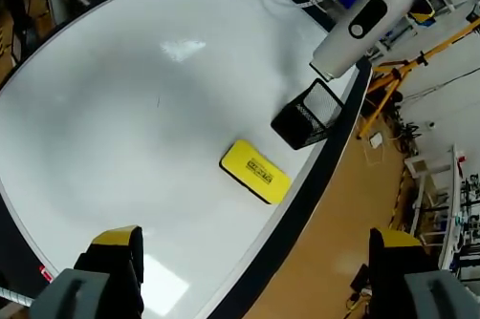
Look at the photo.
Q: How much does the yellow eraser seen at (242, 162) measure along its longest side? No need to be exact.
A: My estimate is 11 cm.
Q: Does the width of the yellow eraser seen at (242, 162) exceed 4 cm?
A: Yes
